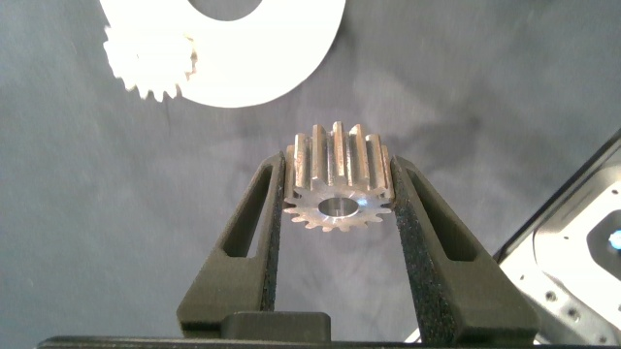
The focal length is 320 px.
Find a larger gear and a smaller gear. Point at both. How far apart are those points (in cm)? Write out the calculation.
Larger gear: at (340, 193), depth ≈ 11.0 cm
Smaller gear: at (149, 56), depth ≈ 15.9 cm
Difference in the image plane ≈ 11.3 cm
Depth difference = 15.9 − 11.0 = 4.9 cm
Straight-line distance = √(difference in the image plane² + depth difference²) = √(11.3² + 4.9²) = 12.3 cm
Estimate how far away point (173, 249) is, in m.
0.240
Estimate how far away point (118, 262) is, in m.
0.240
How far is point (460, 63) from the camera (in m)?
0.208
